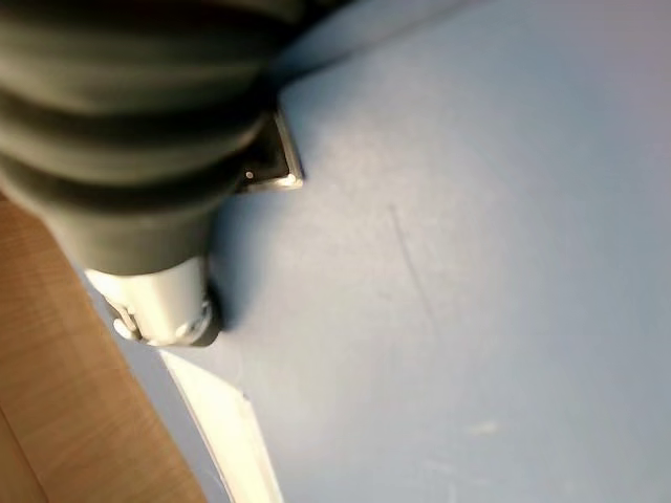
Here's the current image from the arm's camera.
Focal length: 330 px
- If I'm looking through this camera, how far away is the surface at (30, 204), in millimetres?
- 71 millimetres
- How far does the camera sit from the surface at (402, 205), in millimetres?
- 70 millimetres
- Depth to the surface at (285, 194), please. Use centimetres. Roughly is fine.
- 9 centimetres
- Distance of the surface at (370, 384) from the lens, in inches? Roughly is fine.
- 4 inches
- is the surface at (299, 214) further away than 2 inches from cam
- yes
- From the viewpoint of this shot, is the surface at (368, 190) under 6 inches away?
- yes
